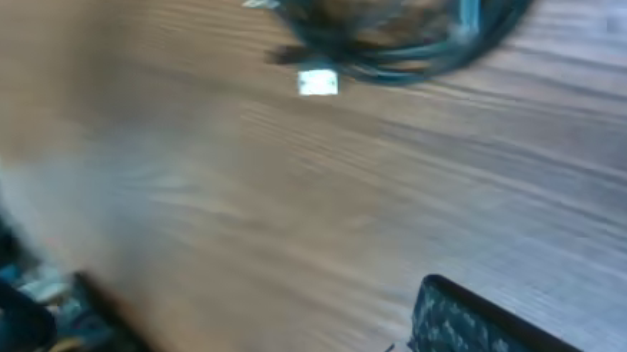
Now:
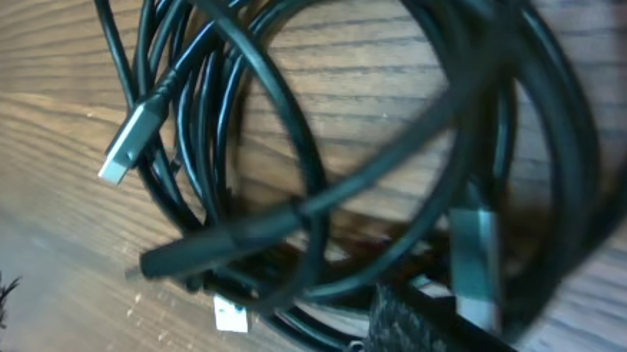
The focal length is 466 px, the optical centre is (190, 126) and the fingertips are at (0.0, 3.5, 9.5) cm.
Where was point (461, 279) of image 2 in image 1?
[463, 11]
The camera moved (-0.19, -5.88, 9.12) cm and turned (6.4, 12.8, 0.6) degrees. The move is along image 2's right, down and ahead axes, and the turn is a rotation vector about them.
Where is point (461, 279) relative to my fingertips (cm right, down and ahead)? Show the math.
In image 1: (463, 11)
Lens distortion: small
With the camera's turn undone = (463, 11) rotated by (-6.4, -12.8, -0.6) degrees = (333, 71)
Parallax in y = 71 - 279 = -208 px
Pixels from centre = 71 - 126 = -55 px
Depth = (focal length * move down - pixels from centre * move ahead) / parallax = (466 * (-5.88) - (-55) * 9.12) / (-208) = (-2740.08 - (-501.6)) / (-208) = -2238.48 / (-208) = 10.8 cm
Right of the camera = (x - centre x) * depth / focal length = (461 - 190) * 10.8 / 466 = 6.3 cm
Down from the camera = (y - centre y) * depth / focal length = (279 - 126) * 10.8 / 466 = 3.5 cm
From the fingertips = (right, down, depth) - fingertips = (6.3, 3.5, 10.8) - (0.0, 3.5, 9.5) = (6.3, 0.0, 1.3) cm
Between the fingers? no
